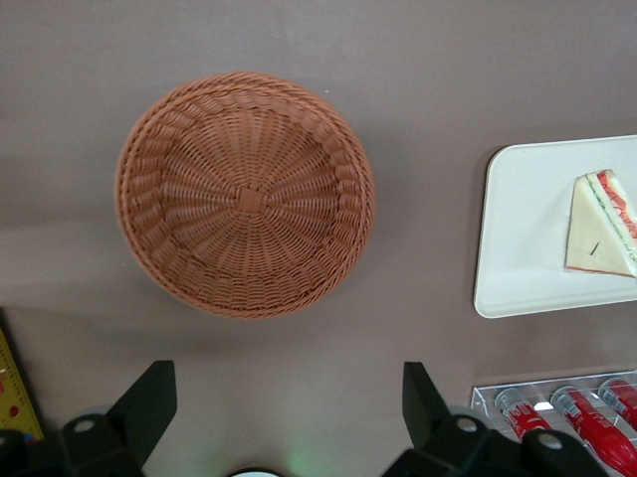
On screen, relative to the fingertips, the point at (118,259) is higher.
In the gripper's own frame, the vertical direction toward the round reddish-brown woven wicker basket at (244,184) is up.
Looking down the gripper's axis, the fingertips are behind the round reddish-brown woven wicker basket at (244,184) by 0.325 meters.
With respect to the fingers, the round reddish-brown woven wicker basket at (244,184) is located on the left.
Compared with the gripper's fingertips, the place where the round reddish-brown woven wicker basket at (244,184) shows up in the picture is higher.
